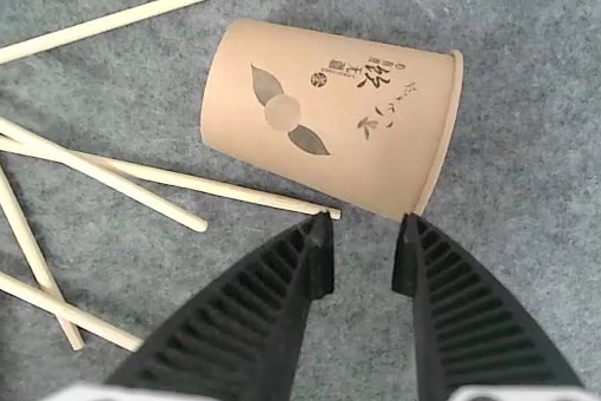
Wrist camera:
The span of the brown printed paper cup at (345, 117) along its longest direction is 9 centimetres.
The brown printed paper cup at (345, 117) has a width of 6 centimetres.
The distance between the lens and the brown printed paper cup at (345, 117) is 18 centimetres.
